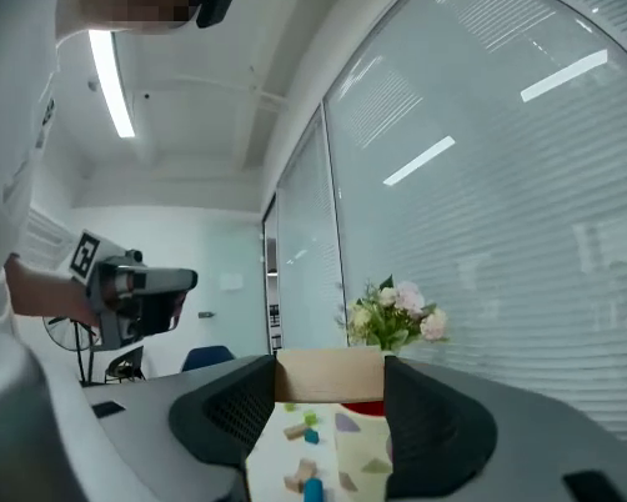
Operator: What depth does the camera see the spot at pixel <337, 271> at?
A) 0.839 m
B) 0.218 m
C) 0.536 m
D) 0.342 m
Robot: A) 0.839 m
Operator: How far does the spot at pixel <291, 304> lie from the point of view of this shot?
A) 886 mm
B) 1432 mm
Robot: B) 1432 mm
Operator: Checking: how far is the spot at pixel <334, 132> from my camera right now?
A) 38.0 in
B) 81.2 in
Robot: A) 38.0 in
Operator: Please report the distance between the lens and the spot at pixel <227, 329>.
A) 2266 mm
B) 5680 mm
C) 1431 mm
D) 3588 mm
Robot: A) 2266 mm
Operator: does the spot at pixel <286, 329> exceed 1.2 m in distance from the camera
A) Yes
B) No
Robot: A) Yes
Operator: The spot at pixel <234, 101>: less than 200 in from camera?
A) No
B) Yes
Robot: B) Yes
